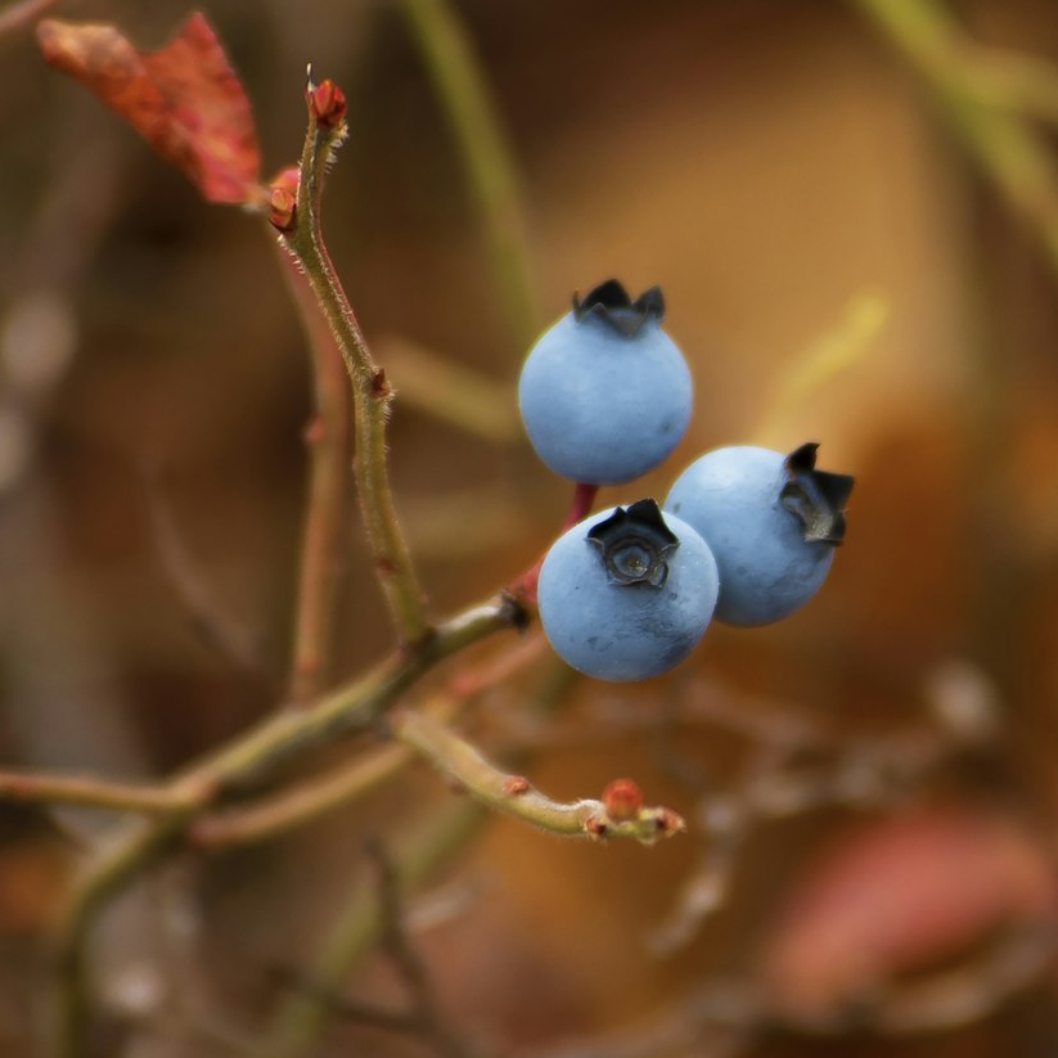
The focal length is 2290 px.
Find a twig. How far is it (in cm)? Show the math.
Position in the image: (358, 374)
Edges: (311, 85), (412, 644)
Apparent size = √((412 - 311)² + (644 - 85)²) = 568 px
Physical size ≈ 2.6 cm
Distance = focal length × physical size / apparent size = 2290 × 2.6 / 568 = 10.5 cm
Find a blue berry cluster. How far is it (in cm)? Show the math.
Position in the image: (703, 518)
Edges: (572, 302), (719, 618)
Apparent size = √((719 - 572)² + (618 - 302)²) = 349 px
Physical size ≈ 1.7 cm
Distance = focal length × physical size / apparent size = 2290 × 1.7 / 349 = 11.2 cm
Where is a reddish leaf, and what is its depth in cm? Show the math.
Position in the image: (170, 99)
Edges: (46, 19), (262, 189)
Apparent size = √((262 - 46)² + (189 - 19)²) = 275 px
Physical size ≈ 1.5 cm
Distance = focal length × physical size / apparent size = 2290 × 1.5 / 275 = 12.5 cm
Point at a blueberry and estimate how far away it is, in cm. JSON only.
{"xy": [606, 387], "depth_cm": 11.2}
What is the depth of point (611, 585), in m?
0.104
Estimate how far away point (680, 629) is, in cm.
10.4
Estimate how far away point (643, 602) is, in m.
0.104
